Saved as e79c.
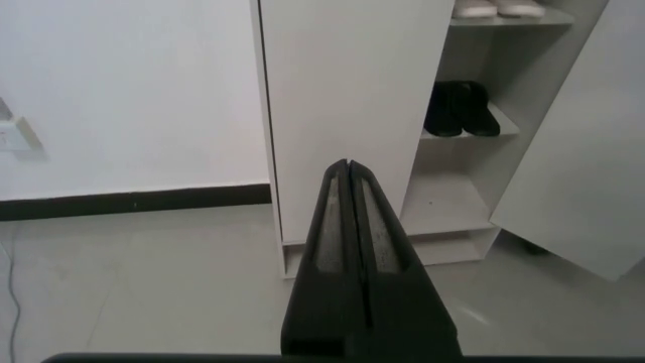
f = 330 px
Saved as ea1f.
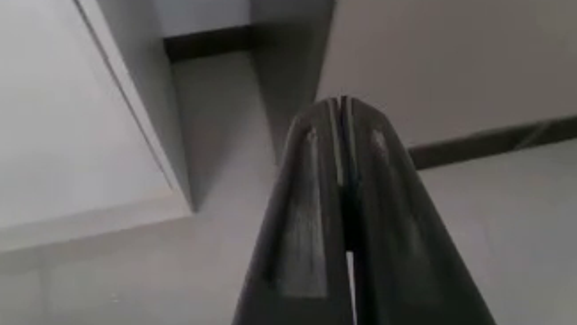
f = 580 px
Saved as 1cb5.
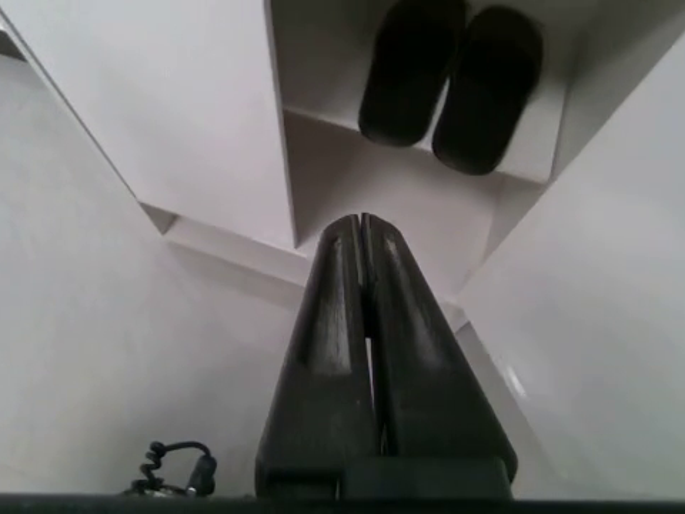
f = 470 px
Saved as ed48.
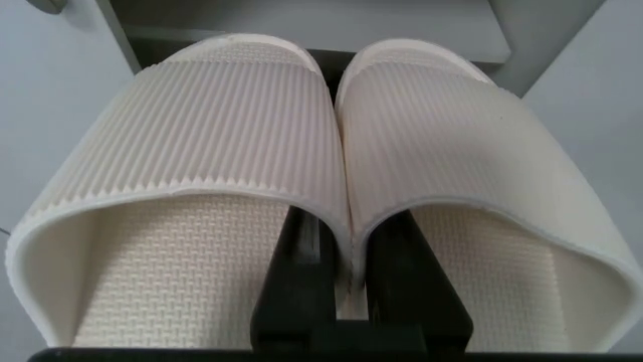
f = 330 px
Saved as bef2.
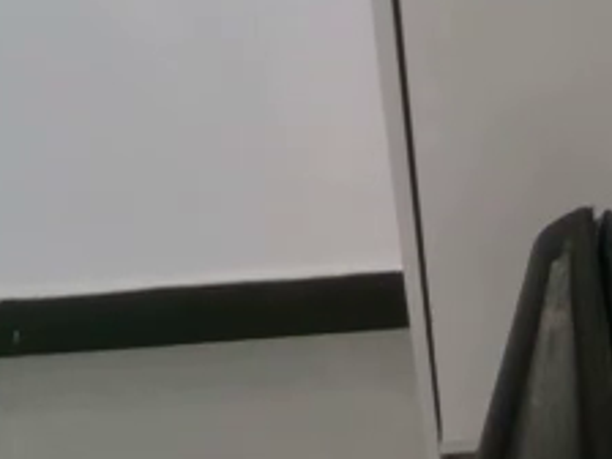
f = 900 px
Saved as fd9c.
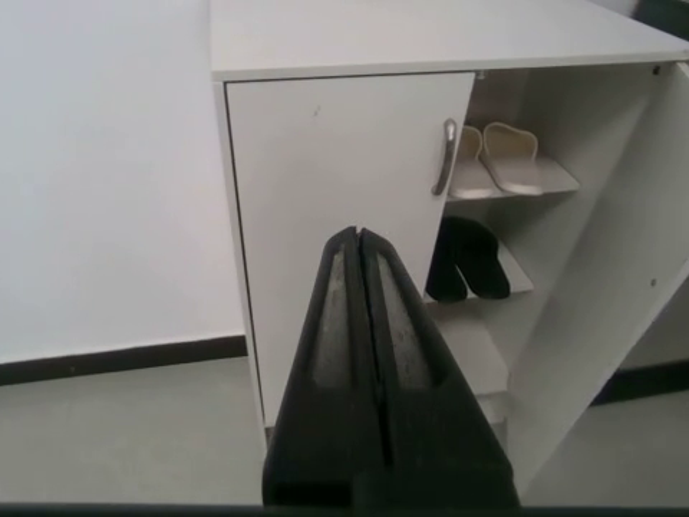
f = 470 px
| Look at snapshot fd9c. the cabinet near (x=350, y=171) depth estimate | 57 cm. |
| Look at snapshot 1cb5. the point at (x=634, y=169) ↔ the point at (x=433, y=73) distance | 29 cm. |
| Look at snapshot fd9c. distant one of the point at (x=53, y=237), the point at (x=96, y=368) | The point at (x=96, y=368). |
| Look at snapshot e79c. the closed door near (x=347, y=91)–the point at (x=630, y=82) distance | 49 cm. |
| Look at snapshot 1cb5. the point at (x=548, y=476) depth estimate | 79 cm. |
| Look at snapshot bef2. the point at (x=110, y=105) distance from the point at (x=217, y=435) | 35 cm. |
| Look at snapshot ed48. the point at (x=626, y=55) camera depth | 33 cm. |
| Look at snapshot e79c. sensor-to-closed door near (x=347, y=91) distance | 53 cm. |
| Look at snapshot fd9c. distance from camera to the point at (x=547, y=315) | 92 cm. |
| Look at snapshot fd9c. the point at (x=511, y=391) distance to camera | 110 cm. |
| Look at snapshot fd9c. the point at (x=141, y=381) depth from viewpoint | 117 cm. |
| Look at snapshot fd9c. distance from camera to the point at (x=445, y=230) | 104 cm. |
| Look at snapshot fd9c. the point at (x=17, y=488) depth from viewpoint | 98 cm. |
